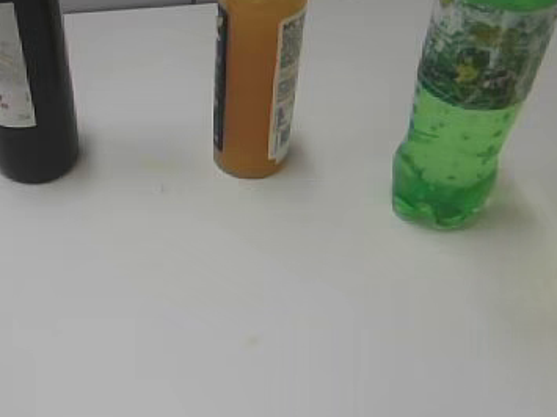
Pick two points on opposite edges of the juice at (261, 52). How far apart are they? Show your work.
Physical size ≈ 4.8 cm
Edge pixels: (216, 51), (299, 54)
Apparent size = √((299 - 216)² + (54 - 51)²) = 83 px
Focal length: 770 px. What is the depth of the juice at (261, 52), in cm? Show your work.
Depth = focal length · physical size / apparent size = 770 · 4.8 / 83 = 44.5 cm
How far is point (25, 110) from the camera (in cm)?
47.0
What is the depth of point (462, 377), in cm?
39.8
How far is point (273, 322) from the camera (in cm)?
42.9
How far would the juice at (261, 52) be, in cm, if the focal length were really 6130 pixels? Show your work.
Depth = focal length · physical size / apparent size = 6130 · 4.8 / 83 = 354.5 cm
